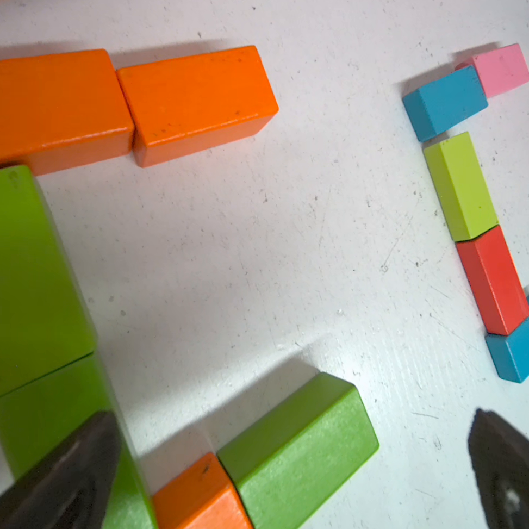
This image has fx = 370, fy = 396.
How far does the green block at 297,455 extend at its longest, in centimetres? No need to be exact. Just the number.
6
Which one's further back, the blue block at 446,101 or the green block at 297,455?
blue block
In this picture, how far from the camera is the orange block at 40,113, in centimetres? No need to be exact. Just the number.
12
